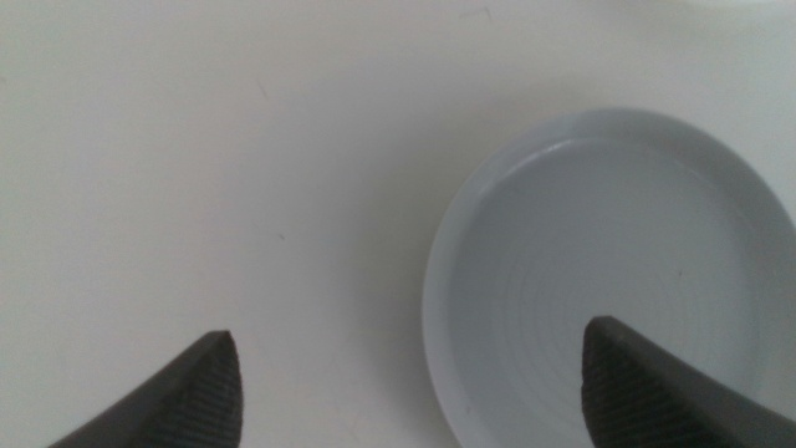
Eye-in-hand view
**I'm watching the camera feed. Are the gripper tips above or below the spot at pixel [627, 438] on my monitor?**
Above.

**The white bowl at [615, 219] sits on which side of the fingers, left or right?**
Right.

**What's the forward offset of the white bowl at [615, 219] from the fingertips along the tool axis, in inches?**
5.5 inches.

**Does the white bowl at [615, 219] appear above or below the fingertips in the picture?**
Above.

